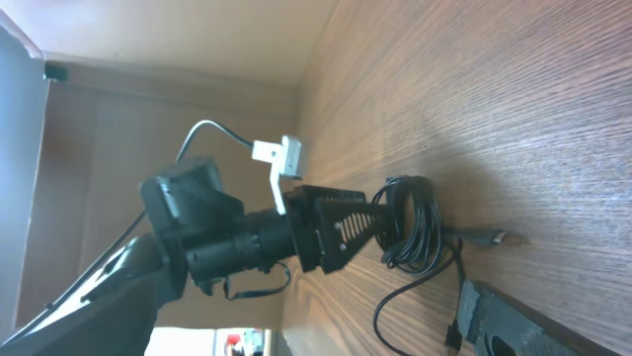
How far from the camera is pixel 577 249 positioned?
0.171m

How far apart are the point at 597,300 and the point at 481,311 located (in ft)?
0.414

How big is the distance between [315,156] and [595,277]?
0.615 m

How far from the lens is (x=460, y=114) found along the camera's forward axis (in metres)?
0.272

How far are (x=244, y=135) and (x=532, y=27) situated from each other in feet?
2.986

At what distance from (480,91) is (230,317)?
95.0 cm

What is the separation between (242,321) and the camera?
3.193 ft

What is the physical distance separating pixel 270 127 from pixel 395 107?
71.7cm

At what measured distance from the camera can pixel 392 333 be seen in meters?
0.351

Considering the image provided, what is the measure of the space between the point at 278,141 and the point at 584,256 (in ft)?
3.082

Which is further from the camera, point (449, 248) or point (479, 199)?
point (449, 248)

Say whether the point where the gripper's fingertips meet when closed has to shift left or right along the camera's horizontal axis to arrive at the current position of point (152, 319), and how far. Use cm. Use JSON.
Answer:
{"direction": "left", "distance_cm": 4.6}

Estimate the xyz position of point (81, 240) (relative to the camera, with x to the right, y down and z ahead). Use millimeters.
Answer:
(-692, 190, 949)

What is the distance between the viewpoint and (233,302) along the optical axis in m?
0.970

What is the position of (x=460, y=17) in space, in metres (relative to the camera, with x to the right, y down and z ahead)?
(0.131, -0.141, 0.281)

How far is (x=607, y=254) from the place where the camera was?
15.8cm

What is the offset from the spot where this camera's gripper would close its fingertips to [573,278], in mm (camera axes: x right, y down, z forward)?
(142, 20, 77)

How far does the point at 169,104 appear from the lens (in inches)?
39.92

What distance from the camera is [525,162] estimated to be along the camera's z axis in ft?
0.677

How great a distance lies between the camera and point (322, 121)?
28.28 inches

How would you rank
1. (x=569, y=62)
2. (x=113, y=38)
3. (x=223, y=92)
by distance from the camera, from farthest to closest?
(x=223, y=92)
(x=113, y=38)
(x=569, y=62)

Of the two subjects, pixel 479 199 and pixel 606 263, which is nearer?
pixel 606 263

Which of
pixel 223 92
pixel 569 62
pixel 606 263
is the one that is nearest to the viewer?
pixel 606 263

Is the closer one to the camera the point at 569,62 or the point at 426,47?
the point at 569,62

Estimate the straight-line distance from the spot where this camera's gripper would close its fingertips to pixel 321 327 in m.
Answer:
0.565

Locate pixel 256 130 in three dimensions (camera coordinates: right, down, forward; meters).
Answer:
(-0.185, -0.154, 1.049)

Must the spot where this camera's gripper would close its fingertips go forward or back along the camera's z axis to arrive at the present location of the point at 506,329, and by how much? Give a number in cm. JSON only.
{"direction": "back", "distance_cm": 2.0}
